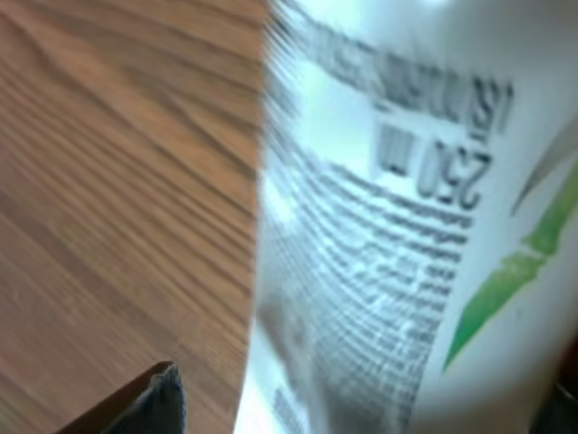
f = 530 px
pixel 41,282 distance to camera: 0.21 m.
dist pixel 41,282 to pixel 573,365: 0.19 m.
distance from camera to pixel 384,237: 0.08 m.
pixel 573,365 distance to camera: 0.09 m.
